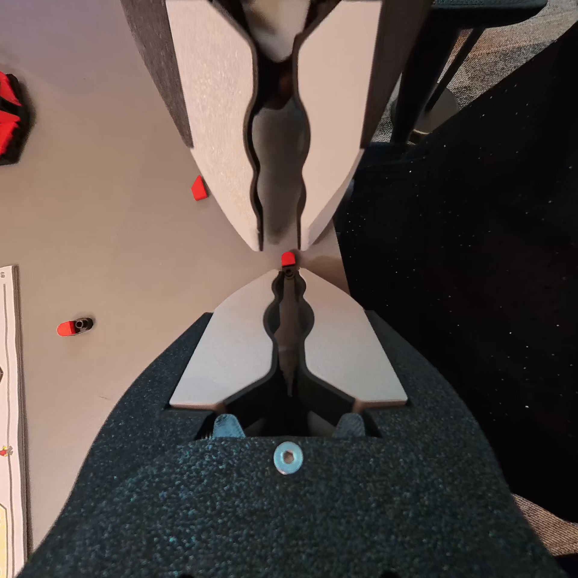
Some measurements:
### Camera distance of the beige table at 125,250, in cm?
around 15.2 cm

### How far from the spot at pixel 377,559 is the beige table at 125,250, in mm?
around 176 mm

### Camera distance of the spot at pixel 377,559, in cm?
around 3.8 cm

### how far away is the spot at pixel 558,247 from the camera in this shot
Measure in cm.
around 12.9 cm

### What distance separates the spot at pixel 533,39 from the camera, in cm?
around 95.7 cm

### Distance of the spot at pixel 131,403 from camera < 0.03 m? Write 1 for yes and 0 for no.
0

